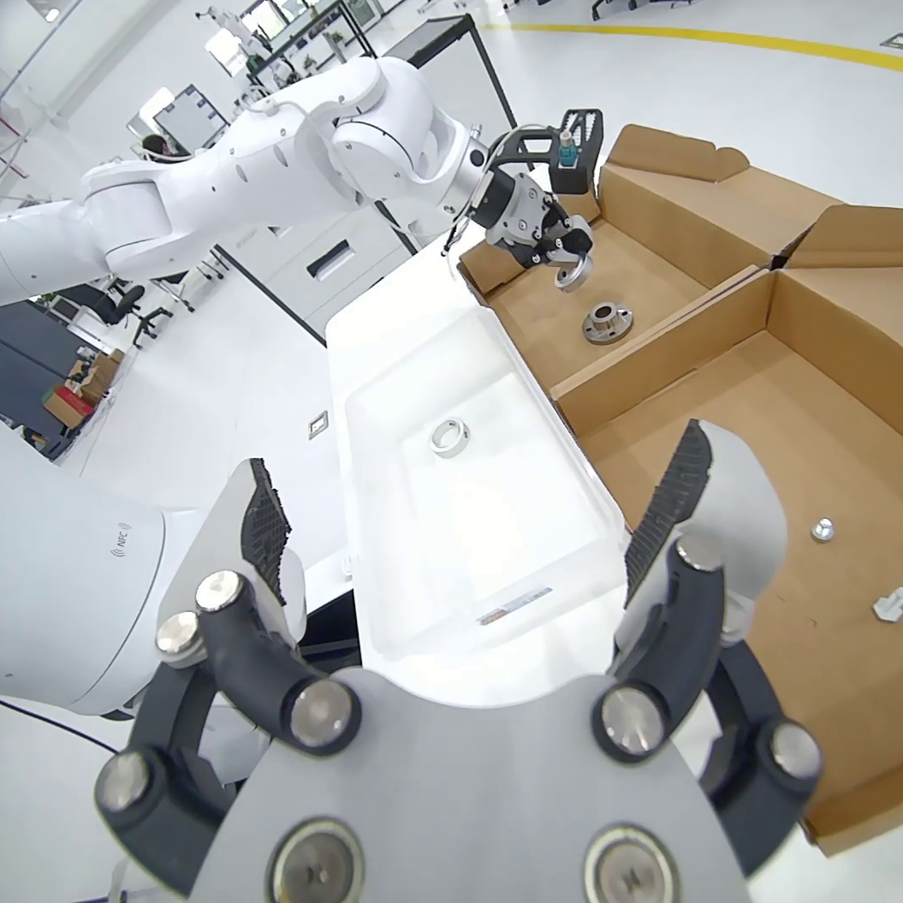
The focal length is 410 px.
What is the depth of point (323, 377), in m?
2.17
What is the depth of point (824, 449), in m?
0.30
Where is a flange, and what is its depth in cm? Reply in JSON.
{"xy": [607, 323], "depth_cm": 44.7}
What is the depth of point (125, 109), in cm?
396.9
